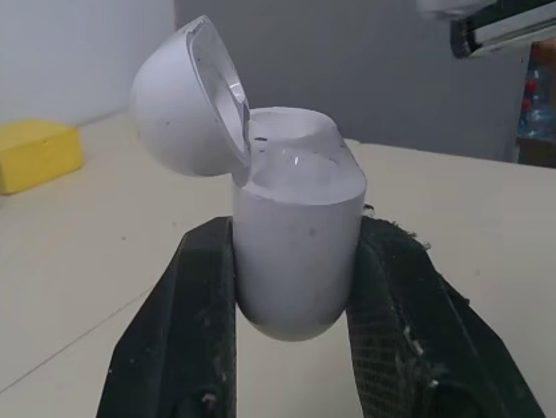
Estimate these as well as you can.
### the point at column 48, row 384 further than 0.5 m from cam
nope

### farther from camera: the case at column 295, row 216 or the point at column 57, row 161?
The point at column 57, row 161, it's more distant.

